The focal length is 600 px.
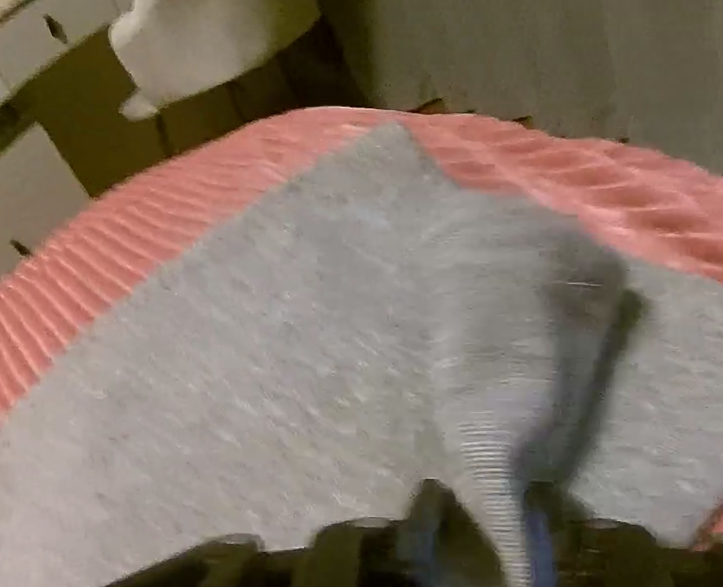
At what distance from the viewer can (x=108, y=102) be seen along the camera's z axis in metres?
1.270

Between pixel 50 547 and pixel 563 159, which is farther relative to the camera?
pixel 563 159

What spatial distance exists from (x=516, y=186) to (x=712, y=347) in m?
0.143

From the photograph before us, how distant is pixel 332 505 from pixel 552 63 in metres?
1.052

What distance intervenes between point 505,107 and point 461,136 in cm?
95.8

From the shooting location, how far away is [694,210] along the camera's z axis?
8.90 inches

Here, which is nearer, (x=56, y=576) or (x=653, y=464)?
(x=653, y=464)

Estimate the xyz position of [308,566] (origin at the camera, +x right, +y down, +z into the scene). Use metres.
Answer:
(-0.009, 0.038, 0.080)

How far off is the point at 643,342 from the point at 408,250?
0.109m

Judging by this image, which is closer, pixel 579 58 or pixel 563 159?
pixel 563 159

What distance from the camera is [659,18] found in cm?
78.9

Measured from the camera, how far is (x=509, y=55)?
3.648 feet

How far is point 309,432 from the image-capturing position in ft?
0.677

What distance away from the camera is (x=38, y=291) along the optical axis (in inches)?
16.15

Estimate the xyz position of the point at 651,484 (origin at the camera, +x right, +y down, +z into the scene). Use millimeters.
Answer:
(76, 50, 144)

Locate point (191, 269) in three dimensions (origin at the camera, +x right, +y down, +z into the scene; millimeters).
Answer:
(-90, -14, 315)

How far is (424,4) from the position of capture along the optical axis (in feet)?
3.925

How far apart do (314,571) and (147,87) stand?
1237 mm

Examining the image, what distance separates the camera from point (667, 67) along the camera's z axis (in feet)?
2.763

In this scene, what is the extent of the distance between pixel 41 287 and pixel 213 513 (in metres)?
0.294

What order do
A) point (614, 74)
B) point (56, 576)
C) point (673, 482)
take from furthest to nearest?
1. point (614, 74)
2. point (56, 576)
3. point (673, 482)

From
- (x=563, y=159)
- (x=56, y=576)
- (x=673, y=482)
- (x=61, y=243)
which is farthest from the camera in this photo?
(x=61, y=243)

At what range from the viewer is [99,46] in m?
1.206
